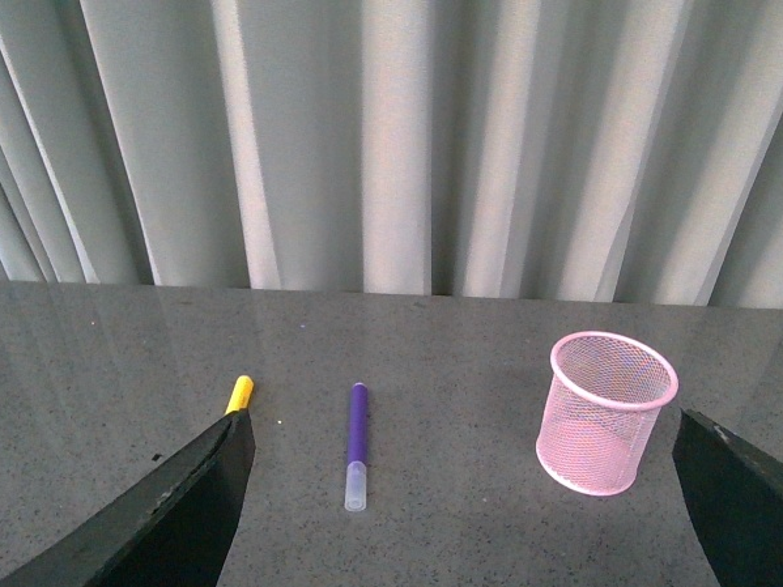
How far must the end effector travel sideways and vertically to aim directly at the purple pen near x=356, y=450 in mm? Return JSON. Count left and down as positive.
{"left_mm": 52, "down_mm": 232}
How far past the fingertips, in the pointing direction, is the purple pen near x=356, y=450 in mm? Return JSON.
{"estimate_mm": 236}
